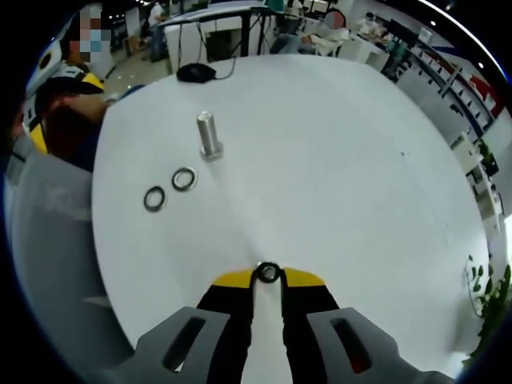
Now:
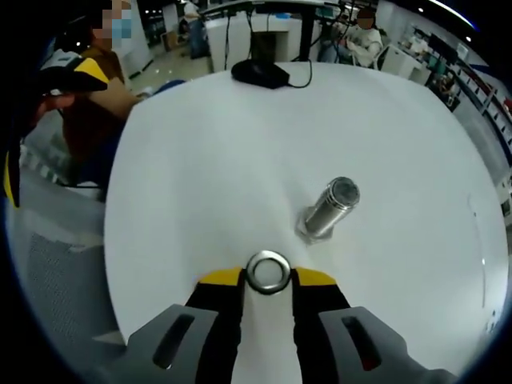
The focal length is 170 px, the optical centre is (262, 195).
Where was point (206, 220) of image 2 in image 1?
[156, 160]
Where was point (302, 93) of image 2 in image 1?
[224, 82]
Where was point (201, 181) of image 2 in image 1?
[154, 142]
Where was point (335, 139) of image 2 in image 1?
[239, 107]
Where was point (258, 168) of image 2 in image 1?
[186, 129]
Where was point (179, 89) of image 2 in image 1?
[139, 93]
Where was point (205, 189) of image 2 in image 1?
[156, 145]
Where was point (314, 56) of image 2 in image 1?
[266, 50]
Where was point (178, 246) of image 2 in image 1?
[140, 177]
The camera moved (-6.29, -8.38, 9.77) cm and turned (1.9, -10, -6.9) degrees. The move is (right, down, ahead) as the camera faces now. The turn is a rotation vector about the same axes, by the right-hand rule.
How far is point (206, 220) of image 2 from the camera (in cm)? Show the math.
In image 1: (156, 160)
Lens distortion: too large to triangulate
Depth by eye ~ 14.4 cm
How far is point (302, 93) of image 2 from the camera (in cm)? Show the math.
In image 1: (224, 82)
Lens distortion: too large to triangulate
Depth by eye ~ 23.3 cm
